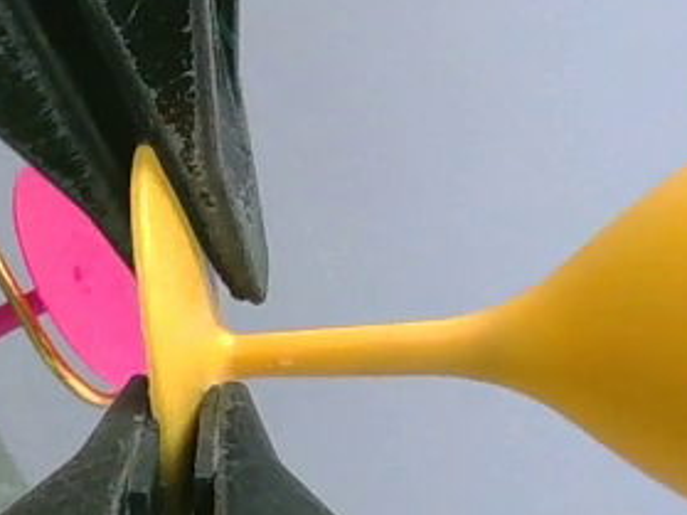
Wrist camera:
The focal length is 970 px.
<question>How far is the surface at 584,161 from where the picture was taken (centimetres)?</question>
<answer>67 cm.</answer>
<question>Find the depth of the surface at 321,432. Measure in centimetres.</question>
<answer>72 cm.</answer>
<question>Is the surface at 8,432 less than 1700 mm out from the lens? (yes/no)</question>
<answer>Yes.</answer>
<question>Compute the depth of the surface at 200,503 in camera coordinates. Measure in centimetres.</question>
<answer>10 cm.</answer>
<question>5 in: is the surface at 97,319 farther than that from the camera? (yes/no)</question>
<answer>Yes.</answer>
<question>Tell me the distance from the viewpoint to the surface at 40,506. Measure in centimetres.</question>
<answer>9 cm.</answer>
